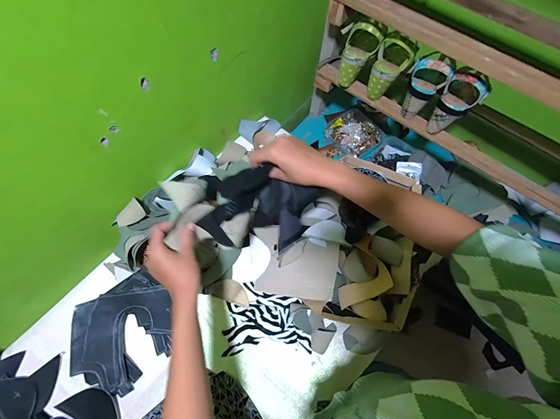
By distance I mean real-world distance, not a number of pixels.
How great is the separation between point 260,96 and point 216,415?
2.540 feet

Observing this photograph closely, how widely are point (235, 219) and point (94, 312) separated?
0.379 meters

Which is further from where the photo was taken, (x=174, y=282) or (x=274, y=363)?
(x=274, y=363)

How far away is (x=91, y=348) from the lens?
517 millimetres

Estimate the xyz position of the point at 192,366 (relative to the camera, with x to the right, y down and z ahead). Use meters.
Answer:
(-0.111, 0.199, 0.327)

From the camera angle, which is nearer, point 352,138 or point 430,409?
point 430,409

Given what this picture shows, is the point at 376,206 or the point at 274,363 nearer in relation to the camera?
the point at 376,206

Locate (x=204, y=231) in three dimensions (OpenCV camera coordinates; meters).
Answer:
(-0.132, 0.038, 0.454)

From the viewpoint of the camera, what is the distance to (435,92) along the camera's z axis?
0.580 meters

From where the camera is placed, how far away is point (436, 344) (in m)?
1.222

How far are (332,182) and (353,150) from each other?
1.754 ft

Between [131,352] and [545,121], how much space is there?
3.645ft

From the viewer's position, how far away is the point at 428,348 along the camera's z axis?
123.0 centimetres

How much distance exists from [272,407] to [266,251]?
31.6 centimetres

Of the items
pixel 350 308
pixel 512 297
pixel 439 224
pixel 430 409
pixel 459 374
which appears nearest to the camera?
pixel 430 409

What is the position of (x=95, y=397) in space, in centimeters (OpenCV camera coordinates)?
(-36.1, 36.8, 50.7)

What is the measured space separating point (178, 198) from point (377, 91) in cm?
54.9

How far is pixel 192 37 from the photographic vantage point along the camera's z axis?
45.1cm

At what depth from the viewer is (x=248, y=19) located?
0.508m

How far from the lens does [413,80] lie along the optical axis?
59.5cm

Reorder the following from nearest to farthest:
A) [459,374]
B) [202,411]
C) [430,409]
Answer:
[430,409], [202,411], [459,374]

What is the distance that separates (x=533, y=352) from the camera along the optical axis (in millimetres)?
227

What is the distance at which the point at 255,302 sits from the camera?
0.588 m
